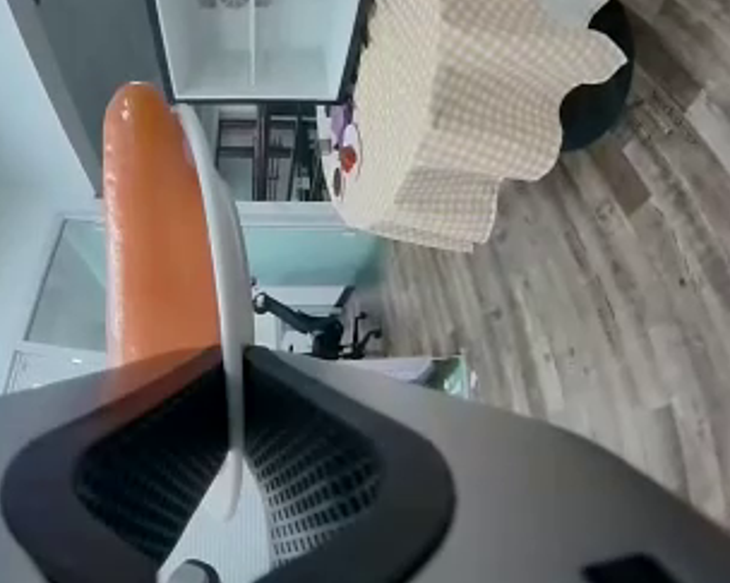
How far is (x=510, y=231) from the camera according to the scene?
4.560 feet

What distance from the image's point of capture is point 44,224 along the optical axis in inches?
64.78

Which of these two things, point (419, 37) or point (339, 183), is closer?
point (419, 37)

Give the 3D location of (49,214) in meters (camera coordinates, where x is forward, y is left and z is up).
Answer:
(1.675, 1.940, 0.367)

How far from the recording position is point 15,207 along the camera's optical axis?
5.302ft

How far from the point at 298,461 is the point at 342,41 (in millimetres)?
783

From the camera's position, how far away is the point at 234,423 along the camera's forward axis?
10.6cm

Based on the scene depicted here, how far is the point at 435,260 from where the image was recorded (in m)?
1.993

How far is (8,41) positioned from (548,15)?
1.893 meters

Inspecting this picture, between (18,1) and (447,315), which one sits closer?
(18,1)

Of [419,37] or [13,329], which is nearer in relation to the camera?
[419,37]

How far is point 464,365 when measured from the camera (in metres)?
1.761

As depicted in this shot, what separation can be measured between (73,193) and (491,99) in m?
2.429

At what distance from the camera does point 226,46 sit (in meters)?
0.714

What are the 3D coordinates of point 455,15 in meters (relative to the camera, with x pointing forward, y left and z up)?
(0.401, -0.143, 0.343)

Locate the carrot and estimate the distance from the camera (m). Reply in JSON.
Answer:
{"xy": [159, 245], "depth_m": 0.101}

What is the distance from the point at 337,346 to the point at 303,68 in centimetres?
234.0

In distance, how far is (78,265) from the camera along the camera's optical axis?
1.873 m
